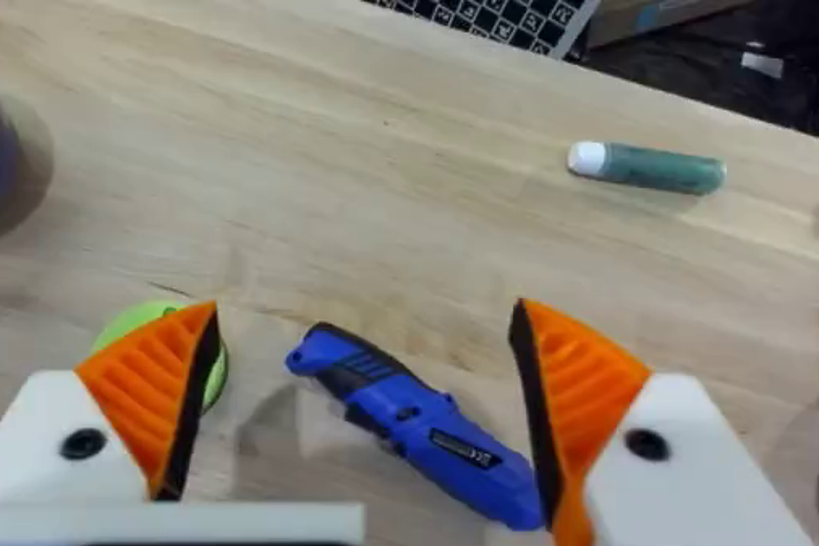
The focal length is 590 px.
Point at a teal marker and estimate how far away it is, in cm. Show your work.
Position in the image: (615, 162)
Edge pixels: (568, 155), (724, 180)
Size in pixels = √((724 − 568)² + (180 − 155)²) = 158 px
Physical size ≈ 13.6 cm
Distance = focal length × physical size ÷ size in pixels = 590 × 13.6 ÷ 158 = 50.8 cm
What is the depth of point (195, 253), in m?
0.455
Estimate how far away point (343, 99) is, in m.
0.516
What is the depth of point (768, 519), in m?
0.102
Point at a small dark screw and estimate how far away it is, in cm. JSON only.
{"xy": [83, 444], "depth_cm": 11.9}
